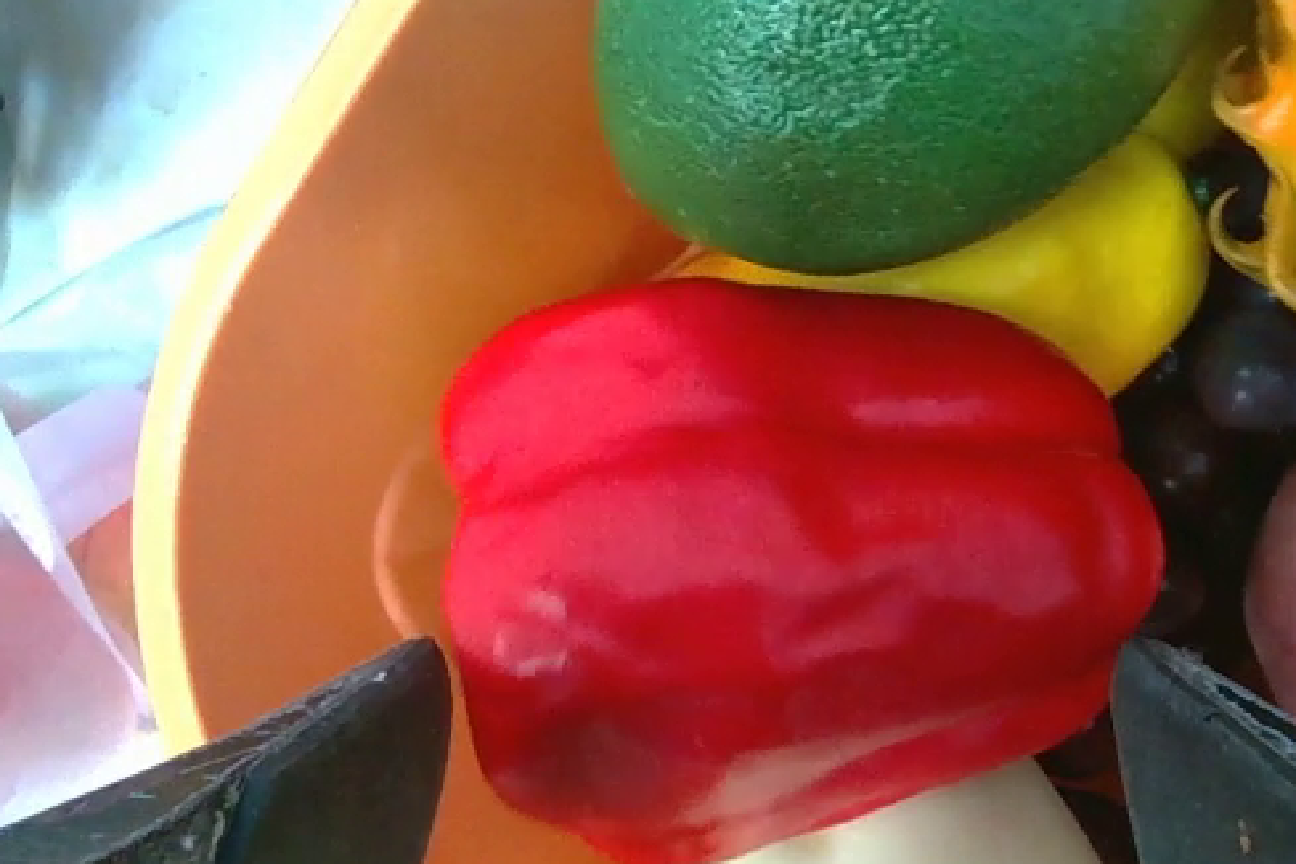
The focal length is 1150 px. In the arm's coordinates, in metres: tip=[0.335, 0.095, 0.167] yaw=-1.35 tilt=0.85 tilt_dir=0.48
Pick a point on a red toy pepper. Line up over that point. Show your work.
Red toy pepper: at (807, 568)
Spot straight below the gripper: (781, 661)
Gap right in the image ≈ 0.010 m
Gap up in the image ≈ 0.015 m
Image right, in the arm's axes = (cos(yaw), sin(yaw)) = (cos(-1.35), sin(-1.35)) = (0.219, -0.976)
Image up, in the arm's axes = (-sin(yaw), cos(yaw)) = (0.976, 0.219)
Move = gap right × image right + gap up × image up = 0.010 × (0.219, -0.976) + 0.015 × (0.976, 0.219) = (0.017, -0.006) m
Goal = tip + move = (0.335, 0.095) + (0.017, -0.006) = (0.352, 0.089) m
Distance to move = √(0.017² + (-0.006)²) = 0.018 m
Lined up before the move (within 0.02 m)? 0.018 < 0.02, so yes
